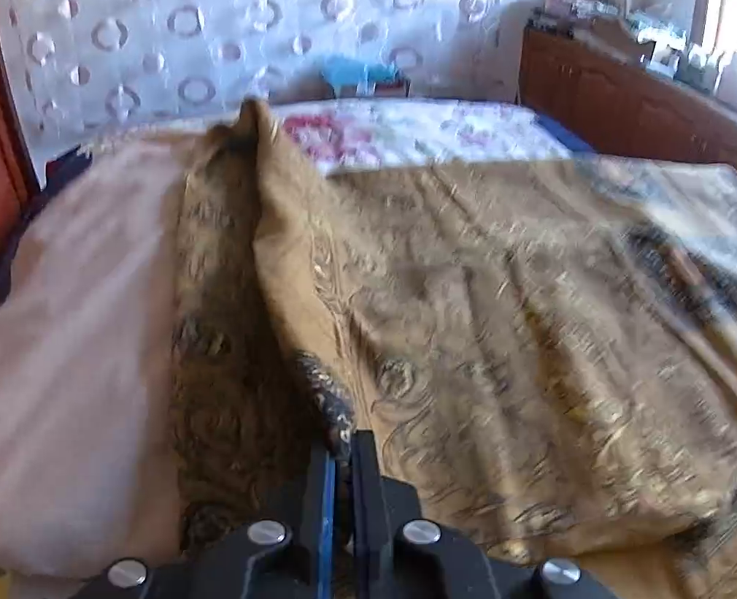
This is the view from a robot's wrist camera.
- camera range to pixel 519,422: 16.8 centimeters
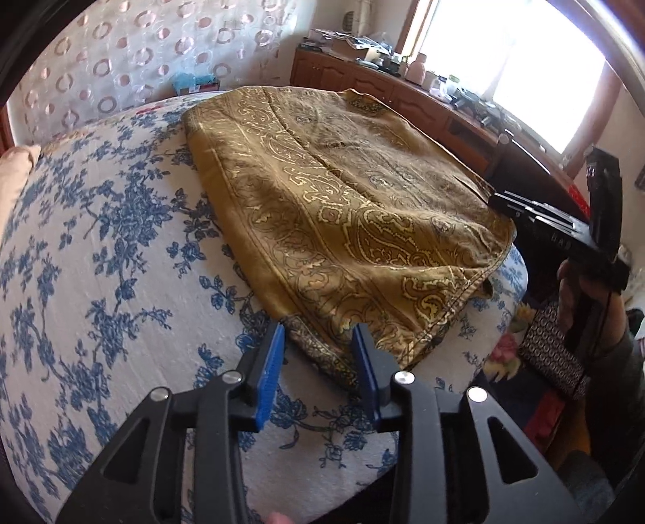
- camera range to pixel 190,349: 11.4 centimeters
